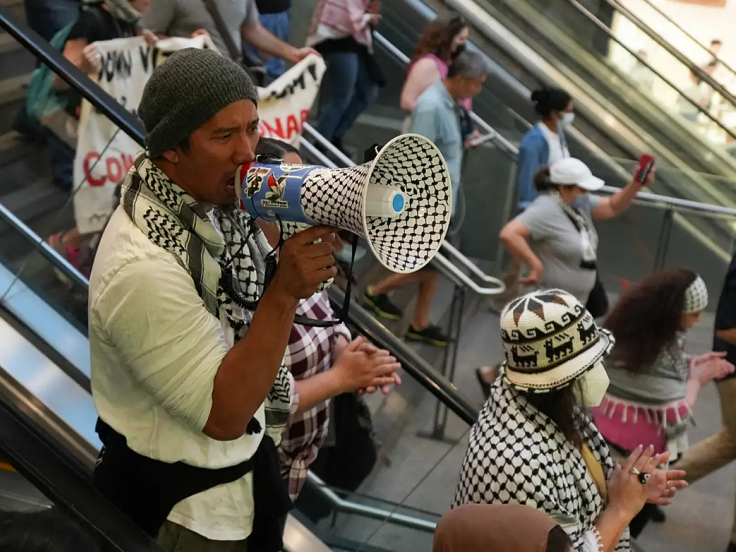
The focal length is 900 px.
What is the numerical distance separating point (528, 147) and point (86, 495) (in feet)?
11.9

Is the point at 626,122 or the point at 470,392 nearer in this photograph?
the point at 470,392

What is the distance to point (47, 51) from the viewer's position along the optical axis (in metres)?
2.46

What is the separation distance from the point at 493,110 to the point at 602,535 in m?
4.25

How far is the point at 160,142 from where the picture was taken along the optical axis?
50.5 inches

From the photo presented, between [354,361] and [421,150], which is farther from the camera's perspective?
[354,361]

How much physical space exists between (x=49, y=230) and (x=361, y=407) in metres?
1.08

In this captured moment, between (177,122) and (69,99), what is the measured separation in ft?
5.68

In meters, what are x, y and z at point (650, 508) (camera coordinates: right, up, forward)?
(1.06, -0.87, 3.38)

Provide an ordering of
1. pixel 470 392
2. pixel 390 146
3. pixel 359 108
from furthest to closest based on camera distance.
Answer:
pixel 359 108, pixel 470 392, pixel 390 146

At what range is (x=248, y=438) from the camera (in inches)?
56.9

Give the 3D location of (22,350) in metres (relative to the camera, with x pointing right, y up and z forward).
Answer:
(-0.98, -0.21, 2.55)

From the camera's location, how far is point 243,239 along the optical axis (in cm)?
141

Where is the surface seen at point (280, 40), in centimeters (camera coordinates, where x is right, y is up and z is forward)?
(-38, 102, 391)

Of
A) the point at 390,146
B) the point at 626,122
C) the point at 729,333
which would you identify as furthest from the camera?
the point at 626,122

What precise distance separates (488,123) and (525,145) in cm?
105

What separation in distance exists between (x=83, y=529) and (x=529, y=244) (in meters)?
3.08

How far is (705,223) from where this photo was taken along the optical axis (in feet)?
16.9

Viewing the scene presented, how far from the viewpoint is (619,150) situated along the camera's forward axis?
601 cm

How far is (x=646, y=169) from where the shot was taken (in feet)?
15.9

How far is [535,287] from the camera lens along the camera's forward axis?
13.7ft

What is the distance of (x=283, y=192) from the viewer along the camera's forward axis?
1.18m
